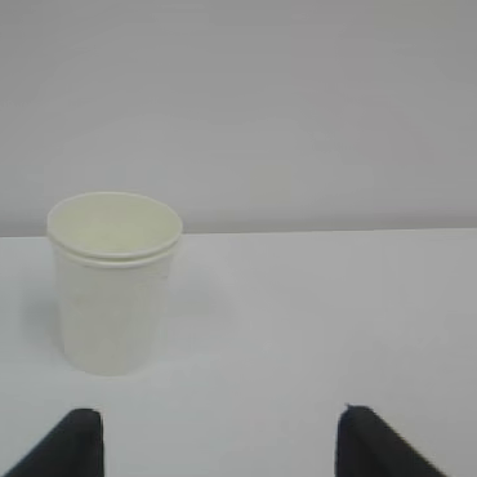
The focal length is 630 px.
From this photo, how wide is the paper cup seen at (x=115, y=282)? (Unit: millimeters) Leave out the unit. 58
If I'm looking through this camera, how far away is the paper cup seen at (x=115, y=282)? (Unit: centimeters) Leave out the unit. 31.6
